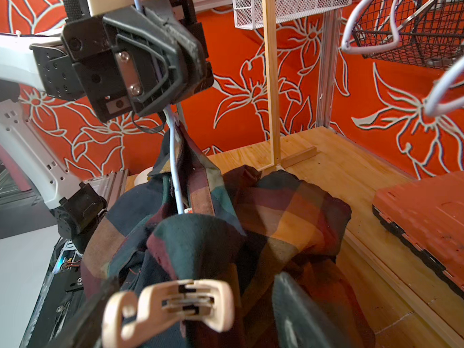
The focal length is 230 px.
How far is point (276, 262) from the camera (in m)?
0.212
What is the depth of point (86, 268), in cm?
24.0
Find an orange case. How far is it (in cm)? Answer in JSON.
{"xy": [462, 222], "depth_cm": 35.9}
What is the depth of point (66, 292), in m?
0.449
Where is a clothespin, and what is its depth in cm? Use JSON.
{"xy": [200, 299], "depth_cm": 8.7}
